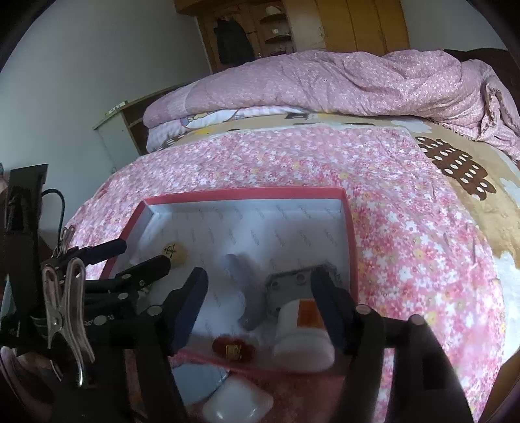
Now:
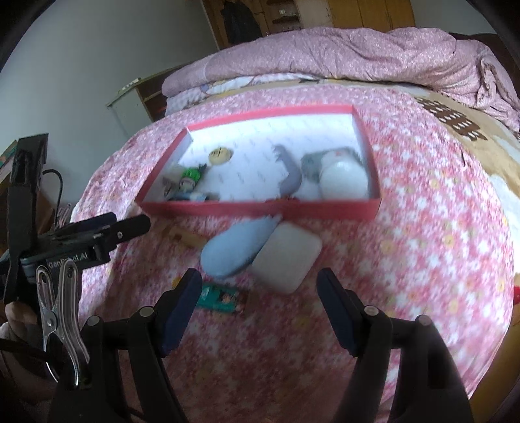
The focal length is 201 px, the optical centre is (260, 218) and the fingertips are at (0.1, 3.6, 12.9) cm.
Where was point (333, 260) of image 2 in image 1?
[286, 410]
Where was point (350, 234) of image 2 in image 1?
[309, 387]
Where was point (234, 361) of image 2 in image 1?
out of view
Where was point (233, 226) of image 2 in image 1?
[183, 367]
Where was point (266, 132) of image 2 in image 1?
[231, 219]
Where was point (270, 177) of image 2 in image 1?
[226, 302]
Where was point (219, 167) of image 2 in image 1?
[173, 272]
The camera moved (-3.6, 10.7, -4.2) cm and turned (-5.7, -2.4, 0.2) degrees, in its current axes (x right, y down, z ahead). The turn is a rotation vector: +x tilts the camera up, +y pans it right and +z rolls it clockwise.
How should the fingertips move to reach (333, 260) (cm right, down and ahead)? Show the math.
Match in image 1: (286, 410)
Lens distortion: too large to triangulate
Depth ≈ 16.0 cm
Right of the camera ≈ 6.2 cm
Down from the camera ≈ 3.5 cm
From the fingertips = (right, down, depth) - fingertips = (6.2, 3.5, 16.0) - (0.1, 3.6, 12.9) = (6.1, -0.1, 3.1) cm
Between the fingers? no
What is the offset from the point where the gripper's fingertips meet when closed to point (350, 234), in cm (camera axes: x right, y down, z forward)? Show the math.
Match in image 1: (309, 387)
Lens distortion: too large to triangulate
Depth ≈ 16.7 cm
Right of the camera ≈ 8.1 cm
Down from the camera ≈ 1.5 cm
From the fingertips = (right, down, depth) - fingertips = (8.1, 1.5, 16.7) - (0.1, 3.6, 12.9) = (8.0, -2.1, 3.8) cm
Between the fingers? no
